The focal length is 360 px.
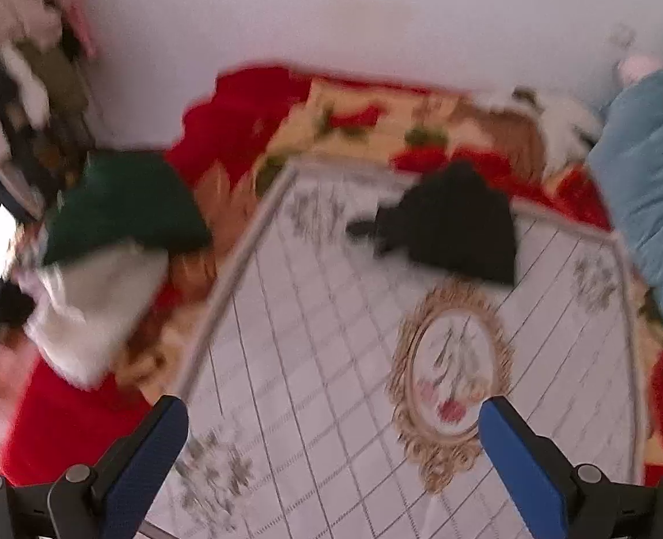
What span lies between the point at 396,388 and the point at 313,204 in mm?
404

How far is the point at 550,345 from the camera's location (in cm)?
52.2

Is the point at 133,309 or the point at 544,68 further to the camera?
the point at 544,68

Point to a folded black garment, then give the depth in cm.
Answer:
[450, 226], 60.4 cm

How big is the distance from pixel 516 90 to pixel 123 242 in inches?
47.86

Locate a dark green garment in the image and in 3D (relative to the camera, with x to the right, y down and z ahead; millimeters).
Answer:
(121, 209), at (-387, -117, 559)

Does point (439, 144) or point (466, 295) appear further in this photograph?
point (439, 144)

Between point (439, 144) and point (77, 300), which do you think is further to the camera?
point (439, 144)

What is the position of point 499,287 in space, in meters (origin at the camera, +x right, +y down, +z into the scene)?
(0.308, 0.030, 0.589)

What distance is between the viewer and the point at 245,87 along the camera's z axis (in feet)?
3.306

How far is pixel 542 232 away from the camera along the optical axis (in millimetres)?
661

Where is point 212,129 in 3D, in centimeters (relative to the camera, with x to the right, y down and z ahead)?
(-32.6, -39.0, 87.8)

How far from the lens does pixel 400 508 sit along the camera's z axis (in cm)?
39.9

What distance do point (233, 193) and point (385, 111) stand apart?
49.6 centimetres

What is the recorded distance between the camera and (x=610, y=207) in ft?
2.358

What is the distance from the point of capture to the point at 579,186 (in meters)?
0.756

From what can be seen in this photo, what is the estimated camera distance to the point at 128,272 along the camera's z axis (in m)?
0.548

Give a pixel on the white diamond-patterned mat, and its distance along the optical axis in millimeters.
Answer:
(357, 376), 506 millimeters

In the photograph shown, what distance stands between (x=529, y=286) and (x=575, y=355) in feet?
0.522

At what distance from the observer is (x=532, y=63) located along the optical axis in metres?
0.910
